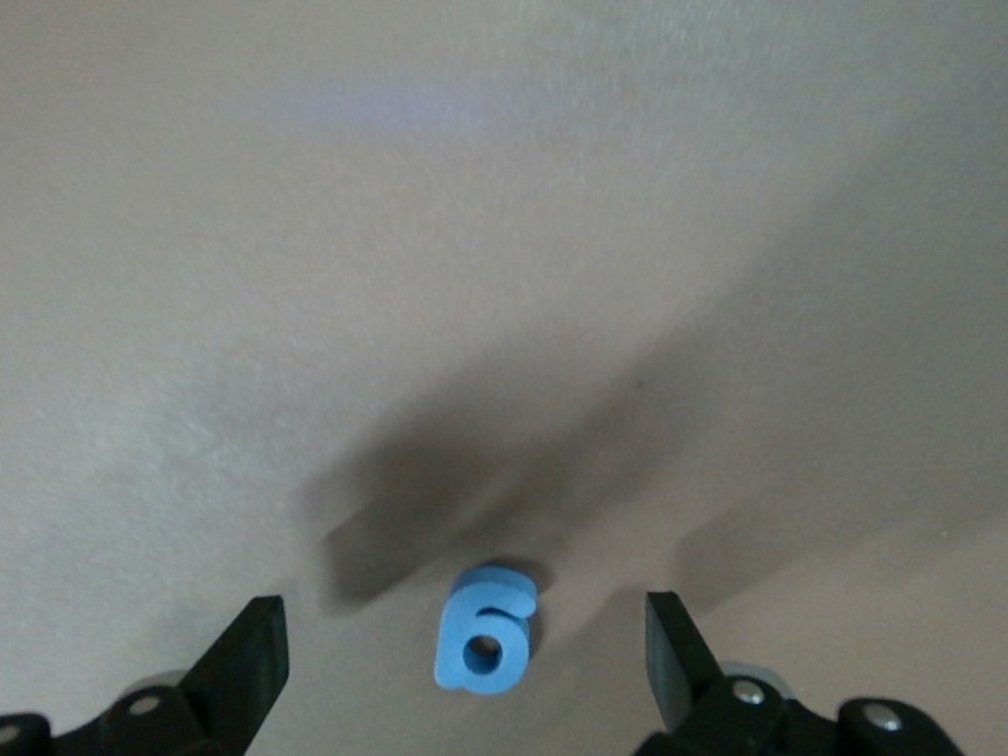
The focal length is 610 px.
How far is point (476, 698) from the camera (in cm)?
16.8
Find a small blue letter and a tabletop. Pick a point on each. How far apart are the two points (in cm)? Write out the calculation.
Small blue letter: at (485, 629), depth ≈ 15.4 cm
Tabletop: at (473, 237), depth ≈ 14.1 cm
Offset across the image ≈ 9.6 cm
Depth offset = 15.4 - 14.1 = 1.3 cm
Total distance = sqrt(offset across the image^2 + depth offset^2) = sqrt(9.6^2 + 1.3^2) = 9.7 cm
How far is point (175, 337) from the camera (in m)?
0.15
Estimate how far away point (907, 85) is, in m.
0.13
